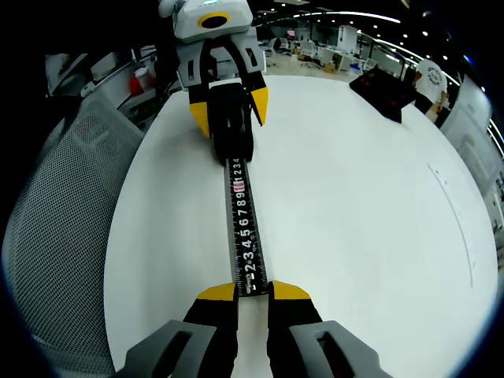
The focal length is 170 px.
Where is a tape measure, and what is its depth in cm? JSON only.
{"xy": [250, 279], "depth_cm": 11.5}
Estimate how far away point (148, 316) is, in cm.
10.2
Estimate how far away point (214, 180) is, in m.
0.179
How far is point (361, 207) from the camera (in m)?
0.153
